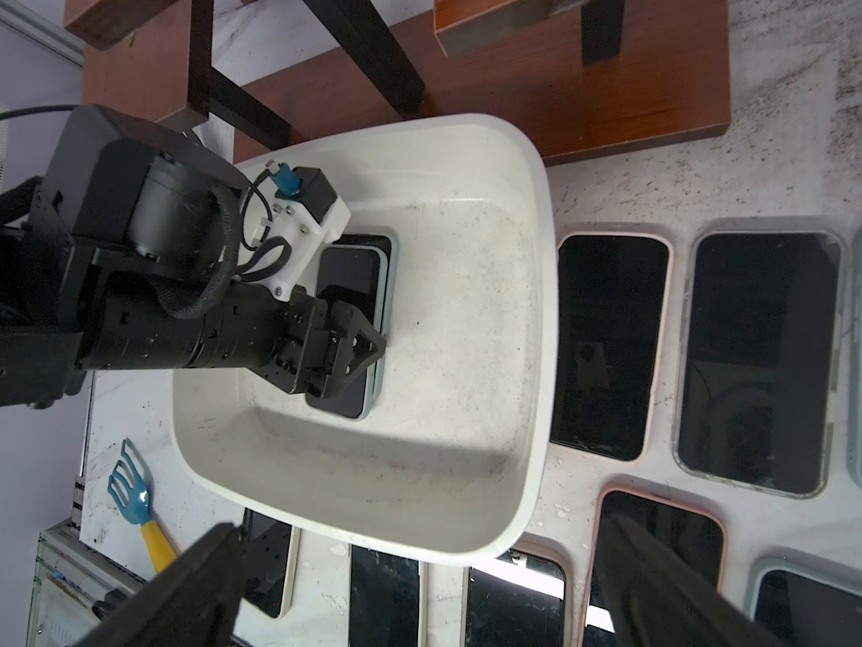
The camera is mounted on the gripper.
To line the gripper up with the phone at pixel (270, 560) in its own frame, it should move 0.16 m to the left and 0.29 m down.
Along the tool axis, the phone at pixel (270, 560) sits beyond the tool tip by 0.19 m.
